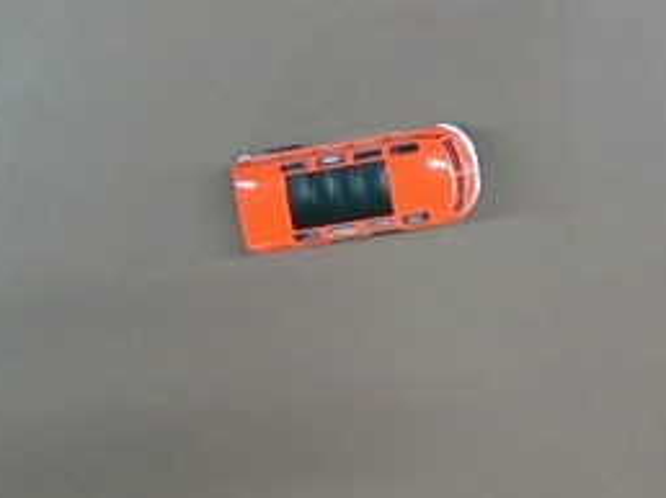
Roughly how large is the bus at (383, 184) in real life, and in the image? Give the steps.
True span ≈ 12.2 cm
Edges: (236, 205), (479, 171)
Apparent span = √((479 − 236)² + (205 − 171)²) = 245 px
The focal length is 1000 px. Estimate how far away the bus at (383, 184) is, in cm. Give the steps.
Depth = focal length × true span / apparent span = 1000 × 12.2 / 245 = 49.8 cm
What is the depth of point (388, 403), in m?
0.556
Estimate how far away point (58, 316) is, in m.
0.551
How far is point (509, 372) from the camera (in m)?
0.553
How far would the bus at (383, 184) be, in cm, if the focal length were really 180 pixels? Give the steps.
Depth = focal length × true span / apparent span = 180 × 12.2 / 245 = 9.0 cm
